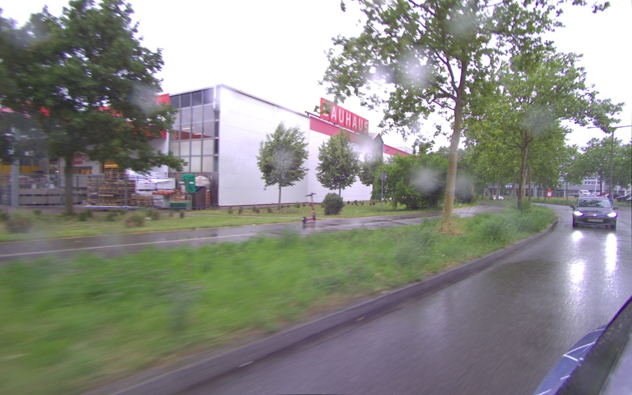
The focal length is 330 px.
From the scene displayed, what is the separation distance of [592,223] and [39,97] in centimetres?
2547

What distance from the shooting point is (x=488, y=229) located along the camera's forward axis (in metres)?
9.66

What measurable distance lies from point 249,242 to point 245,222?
18.8 feet

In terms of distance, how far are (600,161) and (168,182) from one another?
7664 cm

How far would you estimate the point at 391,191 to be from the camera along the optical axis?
29858mm

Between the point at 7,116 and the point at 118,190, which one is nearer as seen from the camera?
the point at 7,116

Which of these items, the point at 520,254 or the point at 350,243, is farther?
the point at 520,254

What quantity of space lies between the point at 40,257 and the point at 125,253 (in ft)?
5.07

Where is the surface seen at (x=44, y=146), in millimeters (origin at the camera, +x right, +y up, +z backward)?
(-11888, 2001, -14544)

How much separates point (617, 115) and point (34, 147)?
3024 cm

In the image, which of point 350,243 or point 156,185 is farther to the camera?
point 156,185

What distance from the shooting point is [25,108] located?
13.6 meters

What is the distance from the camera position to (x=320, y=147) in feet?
119

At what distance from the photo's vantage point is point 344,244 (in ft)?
25.5

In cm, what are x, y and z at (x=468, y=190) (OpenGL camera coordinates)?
(1909, 43, -3970)

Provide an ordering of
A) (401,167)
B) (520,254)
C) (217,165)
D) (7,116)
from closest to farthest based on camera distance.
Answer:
(520,254) → (7,116) → (217,165) → (401,167)

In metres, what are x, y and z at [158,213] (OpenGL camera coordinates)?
(-9.15, -1.11, -19.52)

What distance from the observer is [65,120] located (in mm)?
12357

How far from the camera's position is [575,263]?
7.52 metres

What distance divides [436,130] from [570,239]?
6.20 metres

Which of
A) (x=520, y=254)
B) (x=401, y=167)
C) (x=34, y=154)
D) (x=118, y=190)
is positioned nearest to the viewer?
(x=520, y=254)

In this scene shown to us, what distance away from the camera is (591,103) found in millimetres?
19701

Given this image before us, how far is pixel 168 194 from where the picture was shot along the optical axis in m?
22.0
